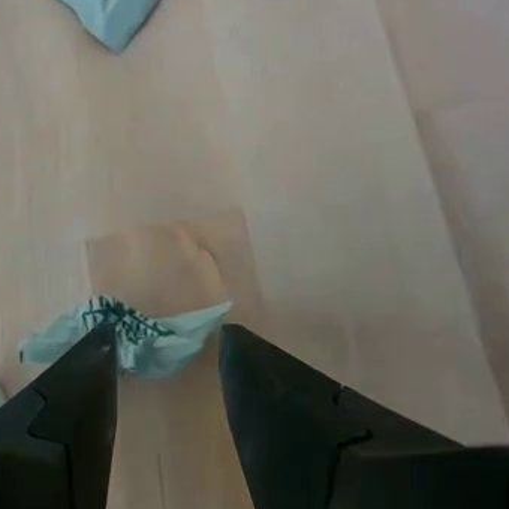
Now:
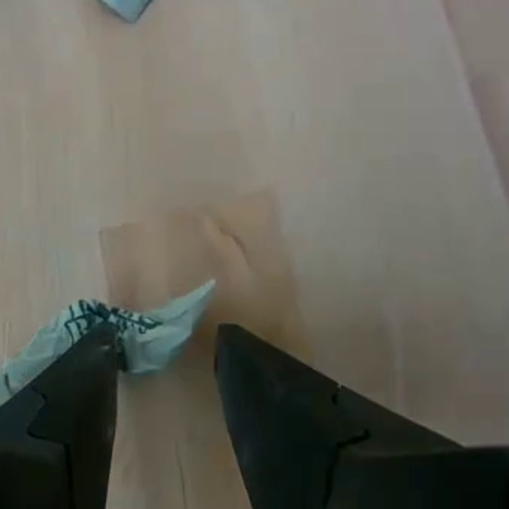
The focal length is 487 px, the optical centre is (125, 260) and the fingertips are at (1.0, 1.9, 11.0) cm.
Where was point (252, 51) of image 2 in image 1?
[223, 84]
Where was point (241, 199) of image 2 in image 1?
[213, 215]
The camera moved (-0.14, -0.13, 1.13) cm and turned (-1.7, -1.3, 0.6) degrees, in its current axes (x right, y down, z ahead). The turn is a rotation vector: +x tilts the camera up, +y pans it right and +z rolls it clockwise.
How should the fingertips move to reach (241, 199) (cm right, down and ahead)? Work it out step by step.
Match in image 1: (213, 215)
Lens distortion: small
Corrected for the turn = (213, 215) rotated by (1.7, 1.3, -0.6) degrees = (224, 199)
Parallax in x = 224 - 241 = -17 px
Pixels from centre = 224 - 125 = 99 px
Depth = (focal length * move right - pixels from centre * move ahead) / parallax = (487 * (-0.14) - 99 * 1.13) / (-17) = (-68.18 - 111.87) / (-17) = -180.05 / (-17) = 10.6 cm
Right of the camera = (x - centre x) * depth / focal length = (241 - 125) * 10.6 / 487 = 2.5 cm
Down from the camera = (y - centre y) * depth / focal length = (199 - 260) * 10.6 / 487 = -1.3 cm
Offset = (right, down, depth) - fingertips = (2.5, -1.3, 10.6) - (1.0, 1.9, 11.0) = (1.5, -3.2, -0.4) cm
Would the fingertips close on that exact spot? no
